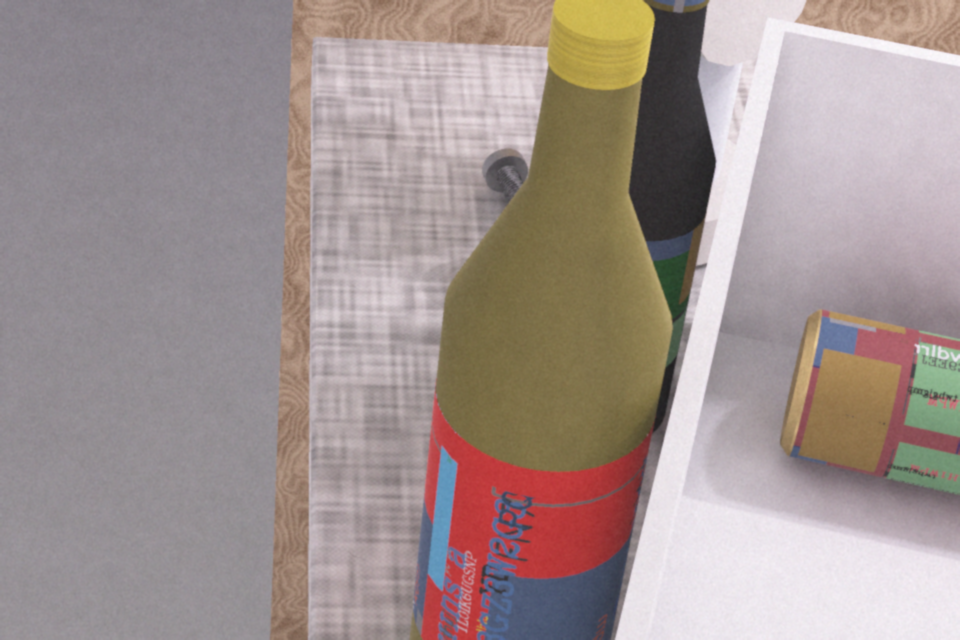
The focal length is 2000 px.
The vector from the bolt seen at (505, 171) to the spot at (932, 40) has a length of 19.5 inches.
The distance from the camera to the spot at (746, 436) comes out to 35.3 inches.
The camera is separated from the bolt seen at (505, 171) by 39.9 inches.
